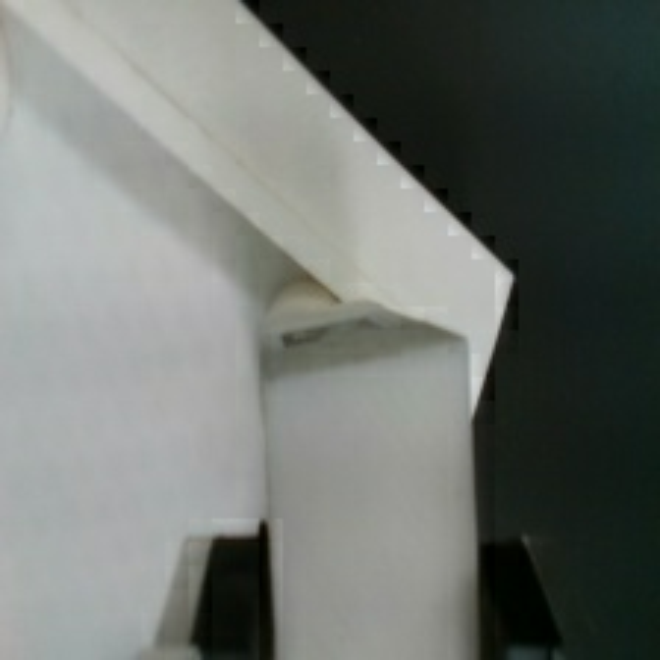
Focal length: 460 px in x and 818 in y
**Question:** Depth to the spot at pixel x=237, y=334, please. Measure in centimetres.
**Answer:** Its depth is about 16 cm.

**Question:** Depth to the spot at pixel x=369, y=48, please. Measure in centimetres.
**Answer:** Its depth is about 15 cm.

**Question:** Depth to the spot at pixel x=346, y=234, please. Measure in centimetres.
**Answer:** Its depth is about 13 cm.

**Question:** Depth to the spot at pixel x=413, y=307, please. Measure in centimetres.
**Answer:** Its depth is about 14 cm.

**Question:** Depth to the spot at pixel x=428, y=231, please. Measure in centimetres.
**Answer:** Its depth is about 13 cm.

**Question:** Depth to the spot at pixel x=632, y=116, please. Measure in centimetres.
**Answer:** Its depth is about 17 cm.

